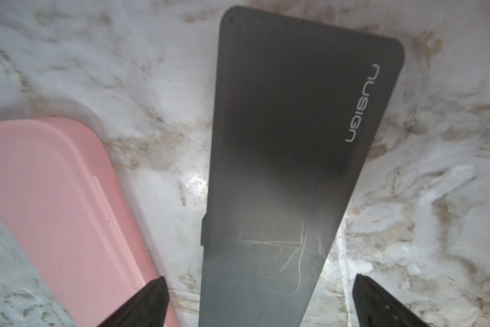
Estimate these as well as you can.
Would the loose pink pencil case near x=48, y=192 remain out of reach after the fingertips travel 300 millimetres straight toward it?
(A) No
(B) Yes
A
To open up space between the gripper and the slim black pencil case near x=286, y=148, which way should the gripper move sideways?
(A) right
(B) left
B
